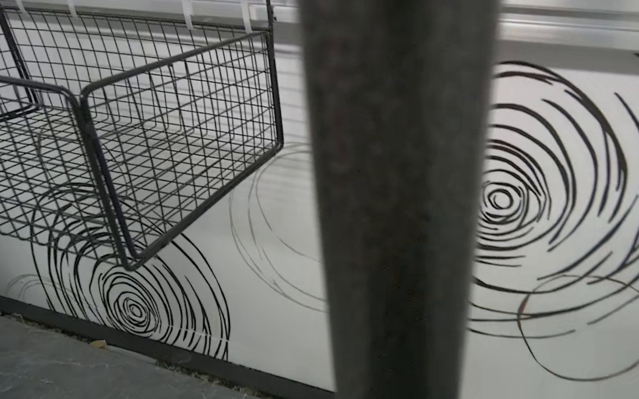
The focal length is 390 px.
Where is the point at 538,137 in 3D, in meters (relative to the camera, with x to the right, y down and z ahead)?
(0.171, -0.045, 0.277)

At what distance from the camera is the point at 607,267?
0.30 m

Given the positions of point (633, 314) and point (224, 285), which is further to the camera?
point (224, 285)

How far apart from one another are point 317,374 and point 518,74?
1.279ft

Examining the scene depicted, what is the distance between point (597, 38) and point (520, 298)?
0.23 m

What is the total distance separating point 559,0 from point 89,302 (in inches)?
26.40

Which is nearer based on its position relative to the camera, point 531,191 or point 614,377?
point 531,191

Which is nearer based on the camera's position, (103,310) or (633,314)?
(633,314)

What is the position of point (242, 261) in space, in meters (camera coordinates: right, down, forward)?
(-0.083, 0.067, 0.482)

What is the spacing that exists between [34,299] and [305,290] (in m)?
0.46

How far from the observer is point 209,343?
1.822 ft

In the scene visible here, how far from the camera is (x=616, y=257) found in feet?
0.95

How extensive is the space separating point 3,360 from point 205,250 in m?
0.29

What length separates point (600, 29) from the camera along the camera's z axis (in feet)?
0.68

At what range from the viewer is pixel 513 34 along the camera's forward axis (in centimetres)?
22.5

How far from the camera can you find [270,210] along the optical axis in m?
0.43

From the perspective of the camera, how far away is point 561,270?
317mm

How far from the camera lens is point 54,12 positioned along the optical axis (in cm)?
37.4

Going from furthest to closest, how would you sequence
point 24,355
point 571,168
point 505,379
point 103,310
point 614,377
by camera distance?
point 103,310
point 24,355
point 505,379
point 614,377
point 571,168

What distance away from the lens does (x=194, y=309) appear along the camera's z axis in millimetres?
547

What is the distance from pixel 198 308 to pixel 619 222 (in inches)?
19.15

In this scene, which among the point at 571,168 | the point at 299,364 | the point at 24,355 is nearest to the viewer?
the point at 571,168

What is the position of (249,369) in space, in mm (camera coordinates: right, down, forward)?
(-83, 200, 526)
